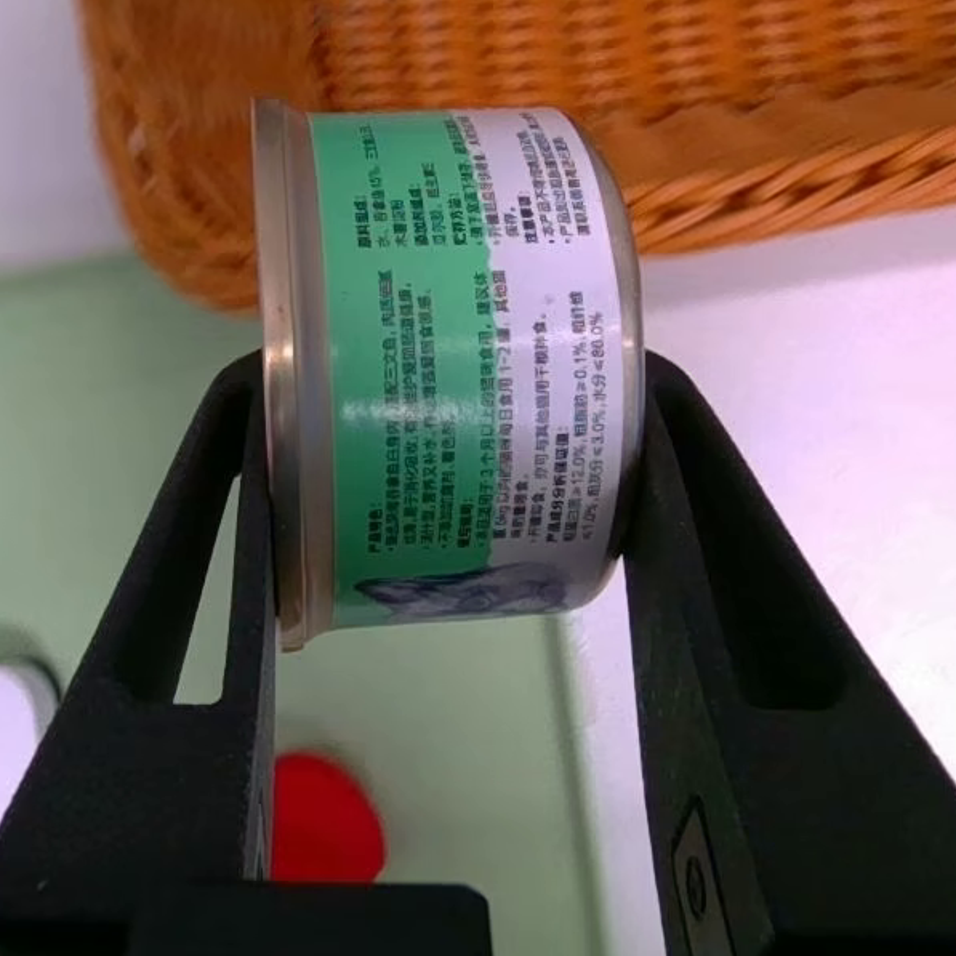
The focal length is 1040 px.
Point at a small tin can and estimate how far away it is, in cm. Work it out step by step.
Position in the image: (442, 221)
Edge pixels: (439, 111), (466, 617)
Size in pixels = √((466 - 439)² + (617 - 111)²) = 507 px
Physical size ≈ 5.4 cm
Depth = focal length · physical size / size in pixels = 1040 · 5.4 / 507 = 11.1 cm
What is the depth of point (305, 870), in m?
0.286
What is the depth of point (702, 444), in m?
0.100
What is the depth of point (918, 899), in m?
0.060
